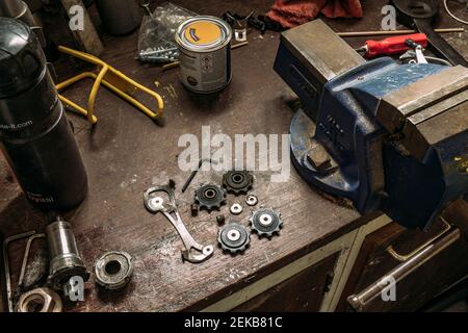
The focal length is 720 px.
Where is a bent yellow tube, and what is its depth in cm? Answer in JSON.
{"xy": [107, 85], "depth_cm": 95.7}
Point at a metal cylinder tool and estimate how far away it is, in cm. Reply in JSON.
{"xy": [63, 256], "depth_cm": 77.2}
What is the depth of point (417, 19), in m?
1.032
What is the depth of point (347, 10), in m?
1.054
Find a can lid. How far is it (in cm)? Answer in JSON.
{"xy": [203, 33], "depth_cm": 91.1}
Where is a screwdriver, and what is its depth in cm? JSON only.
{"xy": [392, 45], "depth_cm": 98.2}
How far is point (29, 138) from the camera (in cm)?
74.5
